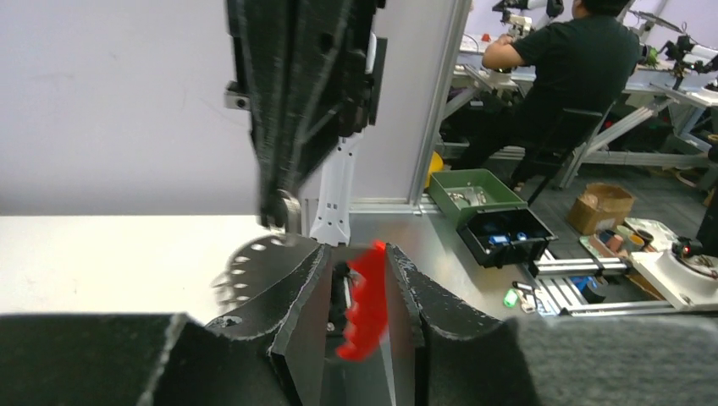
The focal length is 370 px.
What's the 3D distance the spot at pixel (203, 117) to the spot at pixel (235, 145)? Somewhere around 8.8 cm.
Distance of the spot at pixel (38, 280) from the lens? About 64.9 cm.
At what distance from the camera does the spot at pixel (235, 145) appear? It's 81.1 cm away.
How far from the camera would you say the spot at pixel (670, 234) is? 244.9 cm.
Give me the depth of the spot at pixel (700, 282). Close to 75.5 cm.
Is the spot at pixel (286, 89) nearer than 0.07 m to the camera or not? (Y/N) N
